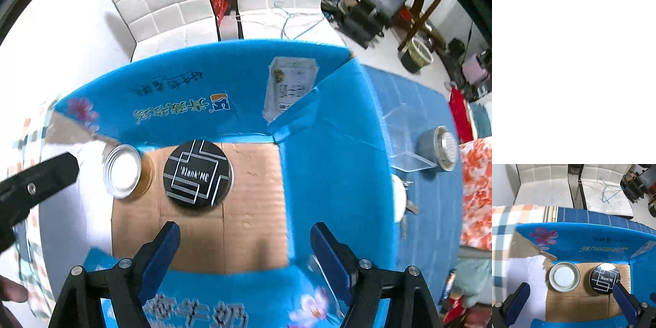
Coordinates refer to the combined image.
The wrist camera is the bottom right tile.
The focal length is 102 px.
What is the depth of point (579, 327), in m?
0.197
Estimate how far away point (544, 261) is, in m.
0.209
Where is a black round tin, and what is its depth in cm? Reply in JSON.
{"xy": [605, 278], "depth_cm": 21.6}
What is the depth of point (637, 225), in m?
0.289
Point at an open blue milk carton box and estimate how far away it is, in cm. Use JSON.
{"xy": [611, 246], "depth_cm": 18.9}
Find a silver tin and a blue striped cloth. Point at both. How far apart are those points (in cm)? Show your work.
Silver tin: at (564, 276), depth ≈ 20.8 cm
Blue striped cloth: at (603, 218), depth ≈ 27.1 cm
Difference in the image plane ≈ 18.4 cm
Depth difference = 27.1 - 20.8 = 6.3 cm
Distance = sqrt(difference in the image plane^2 + depth difference^2) = sqrt(18.4^2 + 6.3^2) = 19.4 cm
